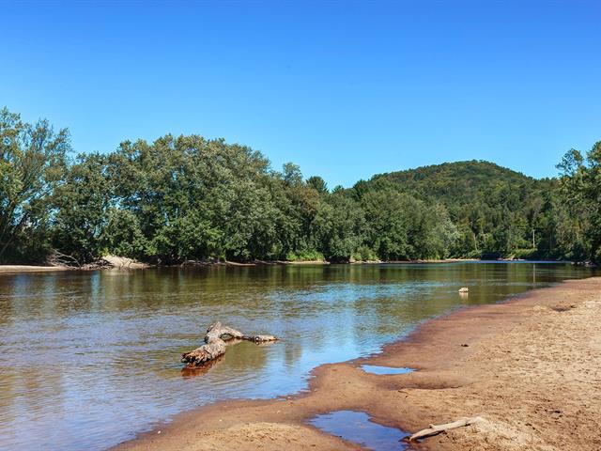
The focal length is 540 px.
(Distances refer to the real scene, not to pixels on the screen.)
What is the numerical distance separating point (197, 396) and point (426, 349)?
27.6 feet

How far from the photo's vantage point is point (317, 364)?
15.9 m

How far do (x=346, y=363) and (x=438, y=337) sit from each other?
557cm

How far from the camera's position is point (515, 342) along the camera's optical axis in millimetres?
17828

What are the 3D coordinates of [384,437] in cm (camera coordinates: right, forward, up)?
(149, 950, -374)

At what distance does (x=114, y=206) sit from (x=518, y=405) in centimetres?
7560

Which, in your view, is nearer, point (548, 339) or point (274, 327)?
point (548, 339)

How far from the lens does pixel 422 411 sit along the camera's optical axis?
10.8 metres

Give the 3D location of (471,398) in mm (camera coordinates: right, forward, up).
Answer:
(3614, 11336, -3654)

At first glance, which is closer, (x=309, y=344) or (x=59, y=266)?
(x=309, y=344)

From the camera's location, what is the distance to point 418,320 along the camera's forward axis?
25109 millimetres

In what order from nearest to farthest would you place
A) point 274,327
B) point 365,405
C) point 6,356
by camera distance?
point 365,405
point 6,356
point 274,327

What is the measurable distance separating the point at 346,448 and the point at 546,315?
18946 millimetres

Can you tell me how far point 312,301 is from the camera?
3406 centimetres

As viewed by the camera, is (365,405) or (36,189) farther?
(36,189)

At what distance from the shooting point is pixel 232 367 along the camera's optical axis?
51.0 feet

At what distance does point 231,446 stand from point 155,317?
59.4 ft

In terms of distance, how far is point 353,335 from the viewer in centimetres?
2114

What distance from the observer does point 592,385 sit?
11.6m

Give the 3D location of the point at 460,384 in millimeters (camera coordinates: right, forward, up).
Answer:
(3837, 12883, -3815)

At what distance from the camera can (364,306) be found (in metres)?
31.0

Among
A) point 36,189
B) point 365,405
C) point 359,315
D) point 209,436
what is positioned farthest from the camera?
point 36,189

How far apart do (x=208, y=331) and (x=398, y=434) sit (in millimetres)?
10127
